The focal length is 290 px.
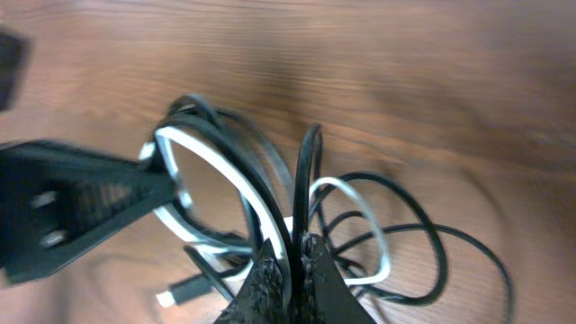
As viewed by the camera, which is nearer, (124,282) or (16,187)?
(16,187)

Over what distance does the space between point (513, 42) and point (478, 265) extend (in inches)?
8.81

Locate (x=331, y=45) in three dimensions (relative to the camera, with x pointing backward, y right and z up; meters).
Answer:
(-0.364, 0.058, 0.144)

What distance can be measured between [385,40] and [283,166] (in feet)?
0.624

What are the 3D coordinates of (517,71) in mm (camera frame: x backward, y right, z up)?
(-285, 229, 88)

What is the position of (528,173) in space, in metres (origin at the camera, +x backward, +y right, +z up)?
(-0.260, 0.219, -0.011)

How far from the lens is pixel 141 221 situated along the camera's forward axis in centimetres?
39.1

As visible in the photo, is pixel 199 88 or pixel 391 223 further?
pixel 199 88

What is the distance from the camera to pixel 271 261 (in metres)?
0.077

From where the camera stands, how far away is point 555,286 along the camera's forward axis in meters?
0.234

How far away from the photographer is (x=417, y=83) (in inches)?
12.42

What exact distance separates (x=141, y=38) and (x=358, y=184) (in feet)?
1.441

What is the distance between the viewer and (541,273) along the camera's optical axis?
0.239 m

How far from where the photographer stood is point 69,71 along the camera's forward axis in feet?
1.769

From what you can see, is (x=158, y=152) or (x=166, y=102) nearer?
(x=158, y=152)

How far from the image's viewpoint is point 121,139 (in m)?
0.445

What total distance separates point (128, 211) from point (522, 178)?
31.7cm

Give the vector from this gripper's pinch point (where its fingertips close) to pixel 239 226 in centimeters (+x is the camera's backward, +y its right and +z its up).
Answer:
(-24.6, -5.3, -4.2)

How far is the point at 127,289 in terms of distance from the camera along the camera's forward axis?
1.216ft

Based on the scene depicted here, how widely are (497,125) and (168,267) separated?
39.4 cm

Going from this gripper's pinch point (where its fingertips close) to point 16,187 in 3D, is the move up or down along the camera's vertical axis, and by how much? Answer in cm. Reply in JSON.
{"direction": "up", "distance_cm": 2.2}

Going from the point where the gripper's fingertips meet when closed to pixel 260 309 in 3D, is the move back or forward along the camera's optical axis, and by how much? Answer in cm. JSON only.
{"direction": "back", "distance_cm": 3.8}

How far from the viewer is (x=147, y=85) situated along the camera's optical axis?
457 mm

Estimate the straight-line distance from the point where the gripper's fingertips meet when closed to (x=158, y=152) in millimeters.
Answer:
111

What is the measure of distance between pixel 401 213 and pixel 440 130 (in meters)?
0.093

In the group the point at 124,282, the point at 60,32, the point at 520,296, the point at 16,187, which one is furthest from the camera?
the point at 60,32

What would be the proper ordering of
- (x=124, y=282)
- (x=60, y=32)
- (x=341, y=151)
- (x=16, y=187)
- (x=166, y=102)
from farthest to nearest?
(x=60, y=32)
(x=166, y=102)
(x=124, y=282)
(x=341, y=151)
(x=16, y=187)
